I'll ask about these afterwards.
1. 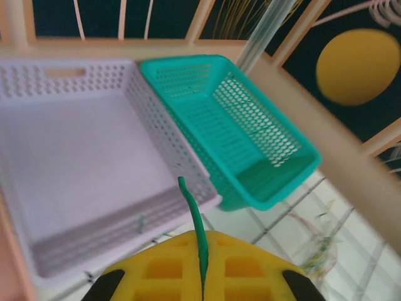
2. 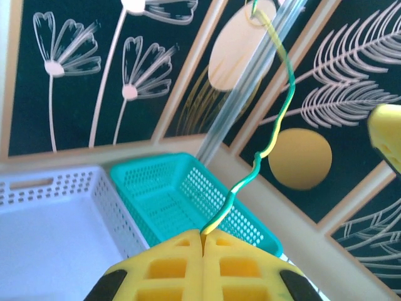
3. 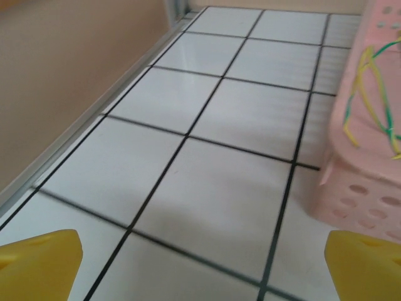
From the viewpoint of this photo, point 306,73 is 28.3 centimeters away.
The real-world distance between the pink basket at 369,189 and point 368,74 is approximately 20.4 centimeters.
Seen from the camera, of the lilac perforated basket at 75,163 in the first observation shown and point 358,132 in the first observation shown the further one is point 358,132 in the first observation shown.
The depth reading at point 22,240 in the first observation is 24.5 centimeters.
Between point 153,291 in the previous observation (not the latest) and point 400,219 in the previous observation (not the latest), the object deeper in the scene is point 400,219 in the previous observation (not the latest).
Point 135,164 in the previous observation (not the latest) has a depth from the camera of 55.1 centimeters.
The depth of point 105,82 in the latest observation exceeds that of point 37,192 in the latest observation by 12.8 centimeters.
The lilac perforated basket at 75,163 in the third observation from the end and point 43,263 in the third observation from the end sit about 15.5 centimeters from each other.
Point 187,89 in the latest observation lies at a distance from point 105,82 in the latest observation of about 13.0 centimeters.
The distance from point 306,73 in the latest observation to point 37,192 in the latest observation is 30.0 centimeters.
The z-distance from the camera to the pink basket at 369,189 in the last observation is 11.7 centimeters.
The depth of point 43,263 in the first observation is 30.6 centimeters.
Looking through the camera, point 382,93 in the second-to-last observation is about 56.9 centimeters away.
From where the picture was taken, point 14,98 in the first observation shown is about 41.2 centimeters away.
